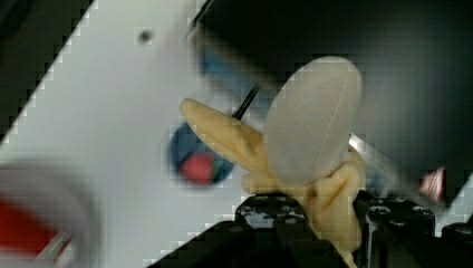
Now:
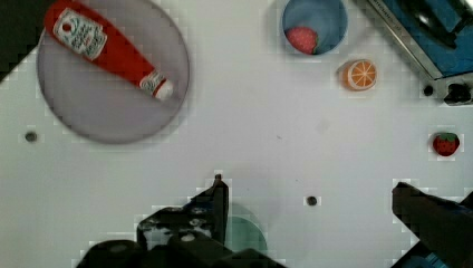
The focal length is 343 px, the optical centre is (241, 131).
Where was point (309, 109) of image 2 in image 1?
out of view
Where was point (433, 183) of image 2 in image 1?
out of view
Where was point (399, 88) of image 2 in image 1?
out of view
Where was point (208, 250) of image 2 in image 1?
on the gripper
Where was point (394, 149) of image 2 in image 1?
out of view
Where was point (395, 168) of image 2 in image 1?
out of view
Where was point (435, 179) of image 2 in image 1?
out of view
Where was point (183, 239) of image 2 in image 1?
on the gripper
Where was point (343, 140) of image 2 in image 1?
out of view
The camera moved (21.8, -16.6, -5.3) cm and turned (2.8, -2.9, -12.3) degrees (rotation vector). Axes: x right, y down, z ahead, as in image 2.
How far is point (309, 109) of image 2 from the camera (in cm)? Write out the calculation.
Match in image 1: out of view, so can't triangulate
Depth by eye ≈ 58.5 cm
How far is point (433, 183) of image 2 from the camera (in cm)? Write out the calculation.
Match in image 1: out of view, so can't triangulate
Depth by eye ≈ 56.3 cm
